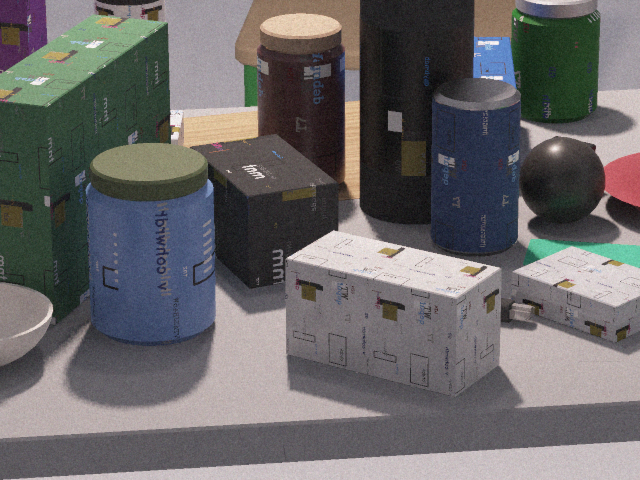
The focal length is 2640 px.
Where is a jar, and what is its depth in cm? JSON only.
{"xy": [151, 244], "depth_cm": 179.2}
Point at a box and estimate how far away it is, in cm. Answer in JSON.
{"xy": [582, 292], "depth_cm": 184.0}
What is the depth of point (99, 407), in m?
1.734
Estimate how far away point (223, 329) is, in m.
1.853
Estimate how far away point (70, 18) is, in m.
5.557
